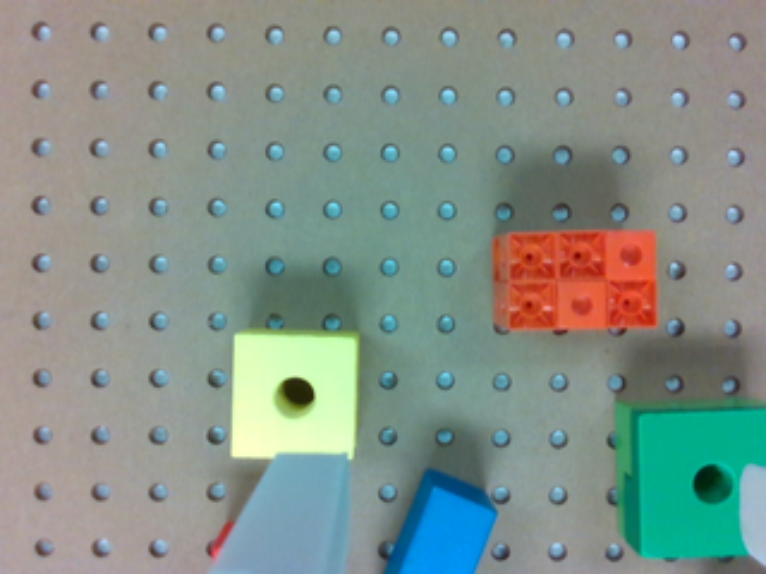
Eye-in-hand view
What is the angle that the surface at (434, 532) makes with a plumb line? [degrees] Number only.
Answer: 88
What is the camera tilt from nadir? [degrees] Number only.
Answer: 1
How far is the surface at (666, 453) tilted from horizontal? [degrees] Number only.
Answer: 1
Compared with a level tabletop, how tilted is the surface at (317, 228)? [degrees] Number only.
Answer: 0
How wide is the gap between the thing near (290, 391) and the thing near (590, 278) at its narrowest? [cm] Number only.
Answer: 6
